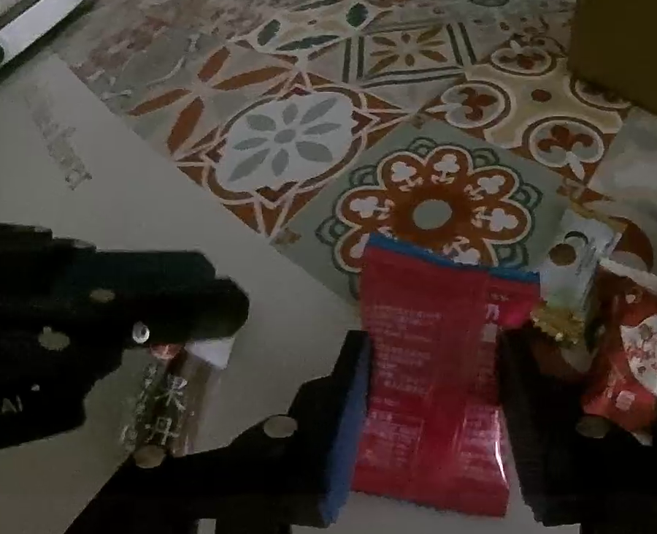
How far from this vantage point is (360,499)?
0.120m

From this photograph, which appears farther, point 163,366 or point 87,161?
point 87,161

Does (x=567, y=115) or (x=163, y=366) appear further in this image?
(x=567, y=115)

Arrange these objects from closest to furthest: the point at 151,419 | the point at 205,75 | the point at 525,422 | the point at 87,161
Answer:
the point at 525,422 → the point at 151,419 → the point at 87,161 → the point at 205,75

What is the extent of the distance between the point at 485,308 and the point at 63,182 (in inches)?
10.14

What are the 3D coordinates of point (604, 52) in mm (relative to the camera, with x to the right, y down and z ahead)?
(134, -107, 175)

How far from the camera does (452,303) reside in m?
0.119

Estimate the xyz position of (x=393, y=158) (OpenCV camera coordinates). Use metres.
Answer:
(0.028, -0.048, 0.194)

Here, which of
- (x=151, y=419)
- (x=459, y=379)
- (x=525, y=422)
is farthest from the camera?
(x=151, y=419)

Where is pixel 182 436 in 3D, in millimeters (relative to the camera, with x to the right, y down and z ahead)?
(-52, 58, 142)

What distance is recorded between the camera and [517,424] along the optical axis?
3.50 inches

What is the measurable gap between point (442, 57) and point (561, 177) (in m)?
0.113

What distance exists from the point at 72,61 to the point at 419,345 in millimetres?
457

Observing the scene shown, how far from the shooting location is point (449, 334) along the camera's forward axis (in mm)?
116

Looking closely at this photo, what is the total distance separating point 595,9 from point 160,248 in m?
0.233

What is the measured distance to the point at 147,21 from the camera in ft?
1.276

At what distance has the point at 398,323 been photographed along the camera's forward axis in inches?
4.77

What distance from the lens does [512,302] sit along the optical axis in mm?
114

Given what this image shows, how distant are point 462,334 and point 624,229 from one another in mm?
87

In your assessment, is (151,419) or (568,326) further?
(151,419)

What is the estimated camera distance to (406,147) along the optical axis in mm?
197

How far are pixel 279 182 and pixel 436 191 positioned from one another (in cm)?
7.1

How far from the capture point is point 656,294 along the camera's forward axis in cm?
11.5
